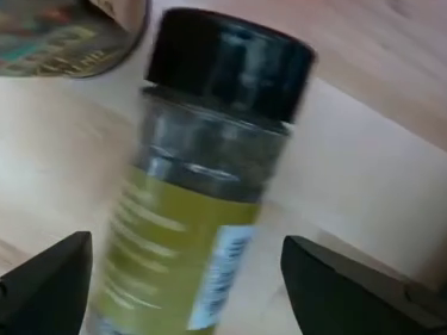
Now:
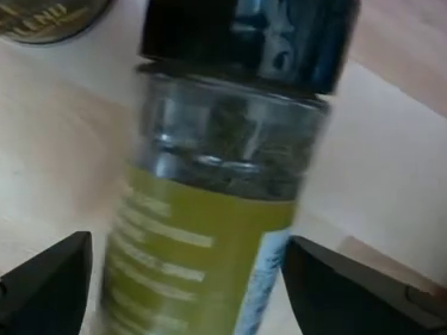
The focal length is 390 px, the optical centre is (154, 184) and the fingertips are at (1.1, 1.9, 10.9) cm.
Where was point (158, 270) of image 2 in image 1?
[143, 247]
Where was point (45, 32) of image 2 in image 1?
[88, 70]
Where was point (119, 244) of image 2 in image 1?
[116, 226]
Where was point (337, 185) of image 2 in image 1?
[311, 185]
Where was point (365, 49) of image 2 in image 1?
[331, 70]
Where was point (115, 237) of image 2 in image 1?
[114, 220]
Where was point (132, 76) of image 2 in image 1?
[141, 98]
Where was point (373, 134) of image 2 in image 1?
[342, 142]
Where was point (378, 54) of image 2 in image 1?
[343, 74]
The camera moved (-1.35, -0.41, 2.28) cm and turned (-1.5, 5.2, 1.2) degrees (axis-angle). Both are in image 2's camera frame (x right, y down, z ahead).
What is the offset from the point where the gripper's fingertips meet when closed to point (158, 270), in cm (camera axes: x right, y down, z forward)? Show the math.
Match in image 1: (143, 247)
Lens distortion: small
Corrected for the turn = (143, 247) rotated by (1.5, -5.2, -1.2) degrees = (109, 238)
Parallax in x = 109 - 158 = -49 px
Pixels from centre = 109 - 154 = -45 px
Depth = (focal length * move right - pixels from centre * move ahead) / parallax = (390 * (-1.35) - (-45) * 2.28) / (-49) = (-526.5 - (-102.6)) / (-49) = -423.9 / (-49) = 8.7 cm
Right of the camera = (x - centre x) * depth / focal length = (158 - 154) * 8.7 / 390 = 0.1 cm
Down from the camera = (y - centre y) * depth / focal length = (270 - 184) * 8.7 / 390 = 1.9 cm
Offset = (right, down, depth) - fingertips = (0.1, 1.9, 8.7) - (1.1, 1.9, 10.9) = (-1.0, 0.0, -2.2) cm
Would closing now pinch that exact spot? yes
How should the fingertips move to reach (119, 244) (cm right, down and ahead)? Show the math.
Match in image 1: (116, 226)
Lens distortion: small
Corrected for the turn = (116, 226) rotated by (1.5, -5.2, -1.2) degrees = (81, 217)
Parallax in x = 81 - 119 = -38 px
Pixels from centre = 81 - 154 = -73 px
Depth = (focal length * move right - pixels from centre * move ahead) / parallax = (390 * (-1.35) - (-73) * 2.28) / (-38) = (-526.5 - (-166.44)) / (-38) = -360.06 / (-38) = 9.5 cm
Right of the camera = (x - centre x) * depth / focal length = (119 - 154) * 9.5 / 390 = -0.9 cm
Down from the camera = (y - centre y) * depth / focal length = (244 - 184) * 9.5 / 390 = 1.5 cm
Offset = (right, down, depth) - fingertips = (-0.9, 1.5, 9.5) - (1.1, 1.9, 10.9) = (-2.0, -0.4, -1.4) cm
Would closing now pinch that exact spot? yes
